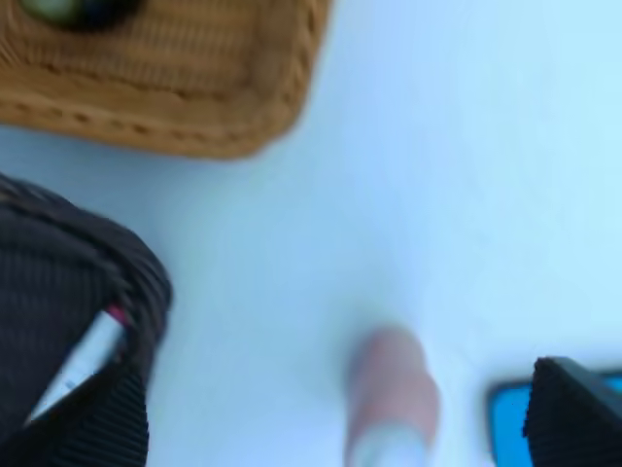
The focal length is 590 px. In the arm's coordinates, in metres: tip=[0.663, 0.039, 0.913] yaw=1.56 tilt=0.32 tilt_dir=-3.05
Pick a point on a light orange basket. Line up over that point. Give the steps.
Light orange basket: at (201, 78)
Where the gripper would land: (333, 265)
Offset right in the image ≈ -0.065 m
Offset up in the image ≈ 0.095 m
Image right, in the arm's axes = (cos(yaw), sin(yaw)) = (cos(1.56), sin(1.56)) = (0.011, 1.000)
Image up, in the arm's axes = (-sin(yaw), cos(yaw)) = (-1.000, 0.011)
Move = offset right × image right + offset up × image up = -0.065 × (0.011, 1.000) + 0.095 × (-1.000, 0.011) = (-0.096, -0.064) m
Goal = tip + move = (0.663, 0.039) + (-0.096, -0.064) = (0.567, -0.025) m
Length of the move = √((-0.096)² + (-0.064)²) = 0.115 m
Lined up to begin with (within 0.02 m)? 0.115 ≥ 0.02, so no
